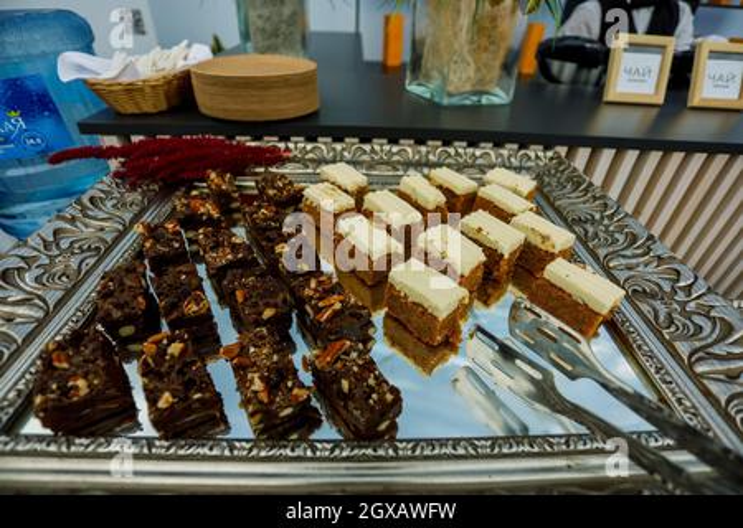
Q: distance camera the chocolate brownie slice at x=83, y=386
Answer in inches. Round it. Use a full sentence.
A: The camera is separated from the chocolate brownie slice at x=83, y=386 by 10 in.
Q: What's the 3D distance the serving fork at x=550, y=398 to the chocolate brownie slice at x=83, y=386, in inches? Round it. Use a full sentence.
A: The Euclidean distance from the serving fork at x=550, y=398 to the chocolate brownie slice at x=83, y=386 measures 9 in.
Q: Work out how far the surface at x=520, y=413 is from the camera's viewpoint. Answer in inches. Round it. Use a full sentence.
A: Looking through the camera, the surface at x=520, y=413 is about 11 in away.
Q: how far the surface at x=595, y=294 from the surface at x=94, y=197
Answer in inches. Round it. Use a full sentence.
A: The Euclidean distance from the surface at x=595, y=294 to the surface at x=94, y=197 measures 15 in.
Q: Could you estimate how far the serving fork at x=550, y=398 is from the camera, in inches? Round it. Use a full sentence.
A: The depth of the serving fork at x=550, y=398 is 11 in.
